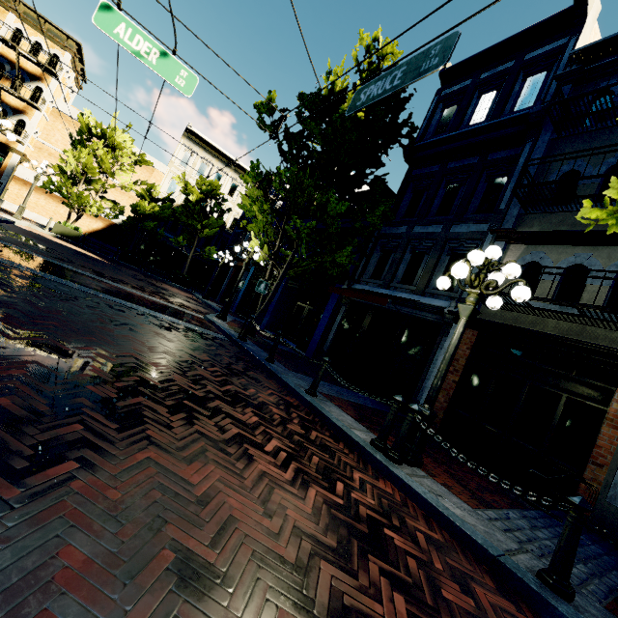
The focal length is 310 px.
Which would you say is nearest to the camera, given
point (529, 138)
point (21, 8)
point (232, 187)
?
point (529, 138)

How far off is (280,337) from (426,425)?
14.7ft

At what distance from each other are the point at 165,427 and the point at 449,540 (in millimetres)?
3121

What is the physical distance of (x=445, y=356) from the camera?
192 inches

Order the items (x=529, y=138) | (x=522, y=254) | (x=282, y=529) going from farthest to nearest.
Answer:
1. (x=529, y=138)
2. (x=522, y=254)
3. (x=282, y=529)

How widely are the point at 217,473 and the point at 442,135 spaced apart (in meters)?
14.8

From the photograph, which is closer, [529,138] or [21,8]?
[529,138]

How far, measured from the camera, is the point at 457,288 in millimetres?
9797

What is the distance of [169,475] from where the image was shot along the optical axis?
7.53ft

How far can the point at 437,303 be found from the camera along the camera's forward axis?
9.69 meters

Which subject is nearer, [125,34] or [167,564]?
[167,564]

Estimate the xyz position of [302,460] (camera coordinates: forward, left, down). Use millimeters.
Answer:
(3551, 72, 1737)

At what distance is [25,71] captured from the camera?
2033 cm

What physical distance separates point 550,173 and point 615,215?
6963 millimetres

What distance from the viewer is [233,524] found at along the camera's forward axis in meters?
2.09

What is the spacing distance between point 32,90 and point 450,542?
31.6m

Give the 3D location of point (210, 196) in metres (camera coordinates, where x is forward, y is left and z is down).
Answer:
(22.70, 7.27, -8.27)

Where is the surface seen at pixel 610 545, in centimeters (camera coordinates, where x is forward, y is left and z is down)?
(525, -513, 401)

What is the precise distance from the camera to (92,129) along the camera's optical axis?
18.2 metres

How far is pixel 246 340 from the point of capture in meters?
9.70

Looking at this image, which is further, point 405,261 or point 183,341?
point 405,261

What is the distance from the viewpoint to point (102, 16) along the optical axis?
523 centimetres

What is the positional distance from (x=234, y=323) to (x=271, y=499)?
40.0ft
